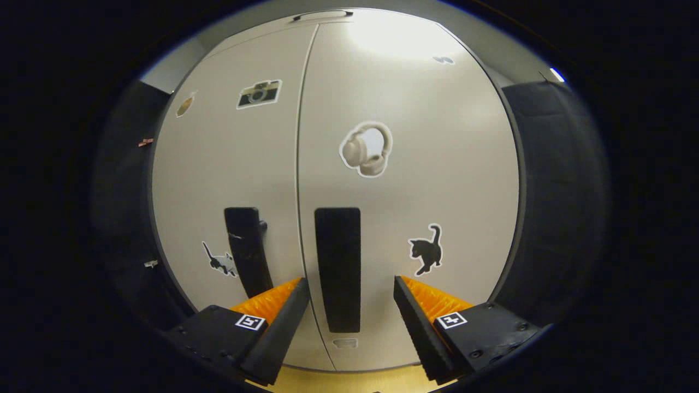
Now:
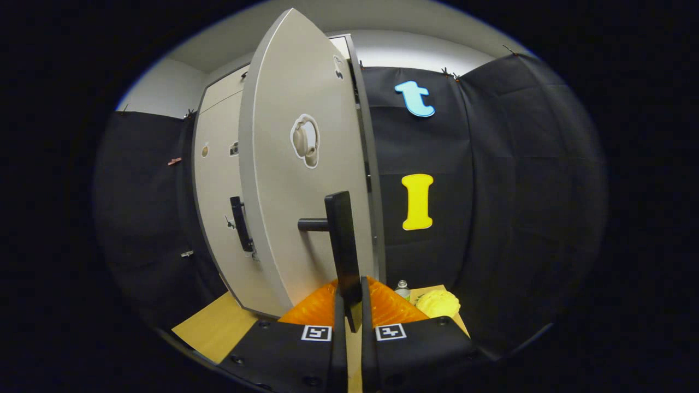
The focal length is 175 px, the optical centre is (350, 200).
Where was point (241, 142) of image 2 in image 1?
moved
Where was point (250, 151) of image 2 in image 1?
moved
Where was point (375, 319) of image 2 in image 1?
on the gripper
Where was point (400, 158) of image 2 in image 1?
hidden
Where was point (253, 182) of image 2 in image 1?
moved
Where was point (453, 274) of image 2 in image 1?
hidden
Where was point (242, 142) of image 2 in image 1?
moved
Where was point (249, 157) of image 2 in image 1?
moved
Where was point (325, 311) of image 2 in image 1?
on the gripper
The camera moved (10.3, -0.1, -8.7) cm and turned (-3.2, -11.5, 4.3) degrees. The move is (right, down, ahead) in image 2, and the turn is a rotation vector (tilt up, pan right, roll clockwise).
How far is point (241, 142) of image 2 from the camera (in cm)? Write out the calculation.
In image 1: it moved, so can't triangulate
Estimated depth: about 8.2 cm
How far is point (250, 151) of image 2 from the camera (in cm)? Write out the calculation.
In image 1: it moved, so can't triangulate
Estimated depth: about 8.1 cm
